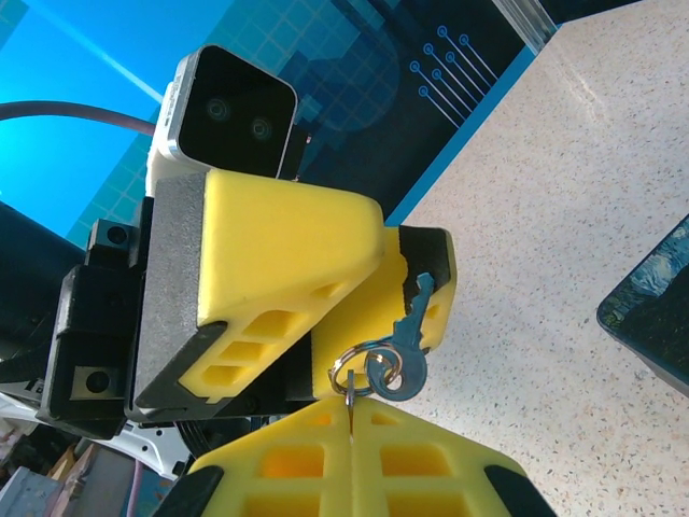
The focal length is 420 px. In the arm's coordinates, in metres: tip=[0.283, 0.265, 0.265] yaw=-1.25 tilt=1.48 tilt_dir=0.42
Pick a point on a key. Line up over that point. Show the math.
Key: at (415, 355)
Spot straight below the gripper: (352, 419)
Gap right in the image ≈ 0.018 m
Gap up in the image ≈ 0.009 m
Image right, in the arm's axes = (cos(yaw), sin(yaw)) = (cos(-1.25), sin(-1.25)) = (0.315, -0.949)
Image up, in the arm's axes = (-sin(yaw), cos(yaw)) = (0.949, 0.315)
Move = gap right × image right + gap up × image up = 0.018 × (0.315, -0.949) + 0.009 × (0.949, 0.315) = (0.014, -0.014) m
Target = tip + move = (0.283, 0.265) + (0.014, -0.014) = (0.297, 0.251) m
Length of the move = √(0.014² + (-0.014)²) = 0.01980 m
Lined up already (within 0.02 m)? 0.01980 < 0.02, so yes
